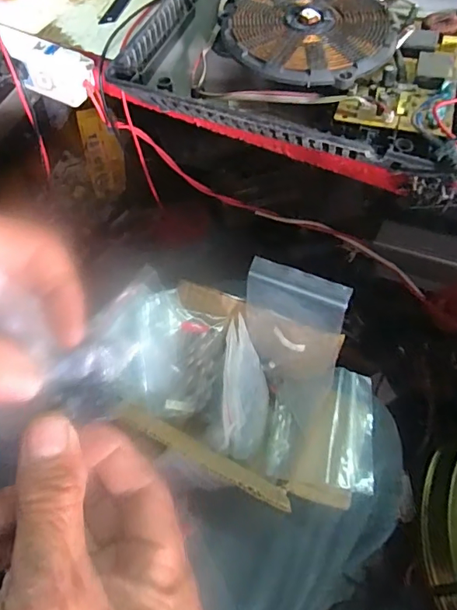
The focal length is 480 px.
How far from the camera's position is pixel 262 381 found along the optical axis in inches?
15.69

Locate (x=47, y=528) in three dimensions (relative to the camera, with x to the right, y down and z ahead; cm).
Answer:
(-6.7, 7.7, 19.5)

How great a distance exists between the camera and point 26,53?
431mm

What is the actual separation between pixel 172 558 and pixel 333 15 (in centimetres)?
38.6

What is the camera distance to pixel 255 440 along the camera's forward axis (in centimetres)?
38.7

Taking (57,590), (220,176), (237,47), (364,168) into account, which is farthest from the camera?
(220,176)

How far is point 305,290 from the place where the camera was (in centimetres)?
35.9

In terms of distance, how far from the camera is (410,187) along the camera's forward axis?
391 millimetres

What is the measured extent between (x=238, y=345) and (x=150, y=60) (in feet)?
0.832

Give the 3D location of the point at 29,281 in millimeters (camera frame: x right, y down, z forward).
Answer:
(-90, -13, 215)

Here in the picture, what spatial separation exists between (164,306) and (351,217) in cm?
42.0

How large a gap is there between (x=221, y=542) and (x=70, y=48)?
44.2 cm

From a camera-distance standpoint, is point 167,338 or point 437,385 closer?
point 167,338

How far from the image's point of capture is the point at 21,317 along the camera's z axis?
0.713 ft

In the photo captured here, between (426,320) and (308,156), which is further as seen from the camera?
(426,320)

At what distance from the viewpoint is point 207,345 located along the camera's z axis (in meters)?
0.395

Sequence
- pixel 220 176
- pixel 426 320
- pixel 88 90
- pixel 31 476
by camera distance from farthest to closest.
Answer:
pixel 220 176 → pixel 426 320 → pixel 88 90 → pixel 31 476

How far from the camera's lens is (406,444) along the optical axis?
66.7 centimetres

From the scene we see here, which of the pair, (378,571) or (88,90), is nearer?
(88,90)

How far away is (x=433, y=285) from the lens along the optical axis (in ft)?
2.042

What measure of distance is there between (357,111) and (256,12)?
131mm

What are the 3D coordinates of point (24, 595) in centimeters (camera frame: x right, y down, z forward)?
(-6.8, 9.1, 18.2)

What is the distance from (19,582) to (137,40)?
1.207 feet
